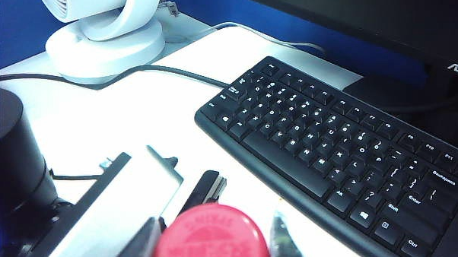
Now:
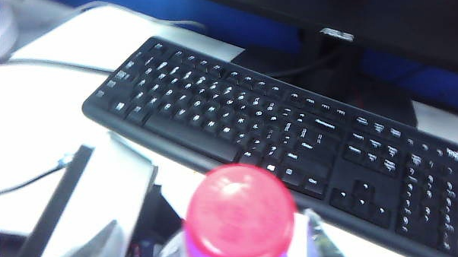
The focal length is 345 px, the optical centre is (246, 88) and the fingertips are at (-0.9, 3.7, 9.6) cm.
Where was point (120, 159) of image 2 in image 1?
[153, 171]
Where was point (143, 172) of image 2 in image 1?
[171, 185]
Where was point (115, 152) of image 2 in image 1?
[149, 164]
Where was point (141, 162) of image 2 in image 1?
[172, 176]
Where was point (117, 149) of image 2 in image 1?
[152, 162]
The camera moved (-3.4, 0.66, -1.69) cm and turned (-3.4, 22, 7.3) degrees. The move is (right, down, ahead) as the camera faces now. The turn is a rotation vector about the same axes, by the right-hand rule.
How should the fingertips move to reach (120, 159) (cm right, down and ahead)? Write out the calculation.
In image 1: (153, 171)
Lens distortion: small
Corrected for the turn = (153, 171) rotated by (3.4, -22, -7.3) degrees = (2, 186)
Parallax in x = 2 - 120 = -118 px
Pixels from centre = 2 - 246 = -244 px
Depth = (focal length × move right - pixels from centre × move ahead) / parallax = (345 × (-3.4) - (-244) × (-1.69)) / (-118) = (-1173 - 412.36) / (-118) = -1585.36 / (-118) = 13.4 cm
Right of the camera = (x - centre x) × depth / focal length = (120 - 246) × 13.4 / 345 = -4.9 cm
Down from the camera = (y - centre y) × depth / focal length = (159 - 88) × 13.4 / 345 = 2.8 cm
From the fingertips = (right, down, depth) - fingertips = (-4.9, 2.8, 13.4) - (-0.9, 3.7, 9.6) = (-4.0, -0.9, 3.8) cm
Between the fingers? no
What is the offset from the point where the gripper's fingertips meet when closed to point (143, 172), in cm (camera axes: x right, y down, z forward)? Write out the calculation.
In image 1: (171, 185)
Lens distortion: small
Corrected for the turn = (171, 185) rotated by (3.4, -22, -7.3) degrees = (29, 197)
Parallax in x = 29 - 143 = -114 px
Pixels from centre = 29 - 246 = -217 px
Depth = (focal length × move right - pixels from centre × move ahead) / parallax = (345 × (-3.4) - (-217) × (-1.69)) / (-114) = (-1173 - 366.73) / (-114) = -1539.73 / (-114) = 13.5 cm
Right of the camera = (x - centre x) × depth / focal length = (143 - 246) × 13.5 / 345 = -4.0 cm
Down from the camera = (y - centre y) × depth / focal length = (172 - 88) × 13.5 / 345 = 3.3 cm
From the fingertips = (right, down, depth) - fingertips = (-4.0, 3.3, 13.5) - (-0.9, 3.7, 9.6) = (-3.1, -0.4, 3.9) cm
Between the fingers? no
